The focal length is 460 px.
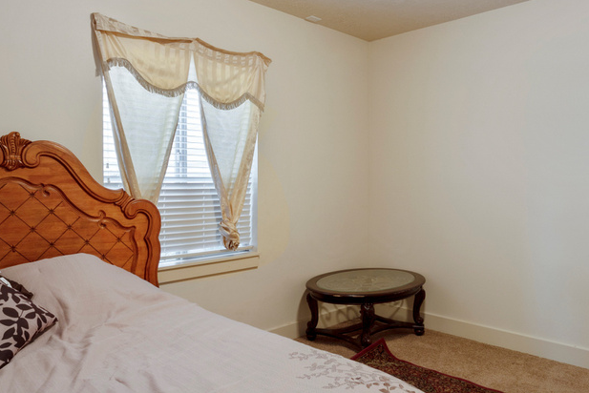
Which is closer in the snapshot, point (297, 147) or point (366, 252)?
point (297, 147)

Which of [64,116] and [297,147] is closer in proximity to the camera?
[64,116]

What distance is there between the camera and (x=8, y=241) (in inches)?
89.8

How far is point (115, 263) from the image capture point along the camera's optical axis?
266 cm

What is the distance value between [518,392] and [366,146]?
7.75 feet

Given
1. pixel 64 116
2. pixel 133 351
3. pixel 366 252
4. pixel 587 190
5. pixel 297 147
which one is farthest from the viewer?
pixel 366 252

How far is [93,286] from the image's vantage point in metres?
2.17

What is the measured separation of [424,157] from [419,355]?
1.60m

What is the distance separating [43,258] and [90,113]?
0.83 metres

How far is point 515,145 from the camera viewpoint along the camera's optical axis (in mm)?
3412

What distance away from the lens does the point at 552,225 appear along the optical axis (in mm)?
3262

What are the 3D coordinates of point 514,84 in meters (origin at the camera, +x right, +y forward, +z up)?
(1.65, 3.39, 0.85)

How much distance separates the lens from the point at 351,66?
164 inches

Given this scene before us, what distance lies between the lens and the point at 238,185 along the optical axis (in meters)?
3.26

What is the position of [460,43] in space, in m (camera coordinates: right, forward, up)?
(1.35, 3.66, 1.25)

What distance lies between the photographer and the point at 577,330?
3.18 metres

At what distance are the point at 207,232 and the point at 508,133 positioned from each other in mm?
2348

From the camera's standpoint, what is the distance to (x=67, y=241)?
2.47 metres

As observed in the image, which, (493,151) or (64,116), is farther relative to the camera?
(493,151)

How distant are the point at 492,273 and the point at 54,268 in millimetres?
3003

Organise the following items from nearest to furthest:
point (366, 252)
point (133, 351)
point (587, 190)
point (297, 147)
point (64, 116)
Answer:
point (133, 351) < point (64, 116) < point (587, 190) < point (297, 147) < point (366, 252)

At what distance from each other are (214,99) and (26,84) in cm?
112

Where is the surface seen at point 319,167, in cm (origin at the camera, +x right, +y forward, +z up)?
(21, 392, 26)
